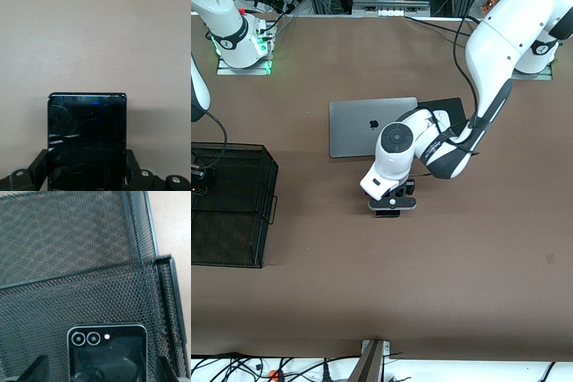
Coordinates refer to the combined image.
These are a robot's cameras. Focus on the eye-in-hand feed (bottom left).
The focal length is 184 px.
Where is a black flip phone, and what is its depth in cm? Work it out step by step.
Position in the image: (107, 367)
Edge pixels: (69, 365), (146, 365)
Span in the image = 146 - 69 = 77 px
Physical span ≈ 7.0 cm
Depth = focal length * physical span / span in the image = 184 * 7.0 / 77 = 16.7 cm
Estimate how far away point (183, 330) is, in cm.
16.2
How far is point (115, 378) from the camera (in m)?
0.169
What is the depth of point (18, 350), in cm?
29.1
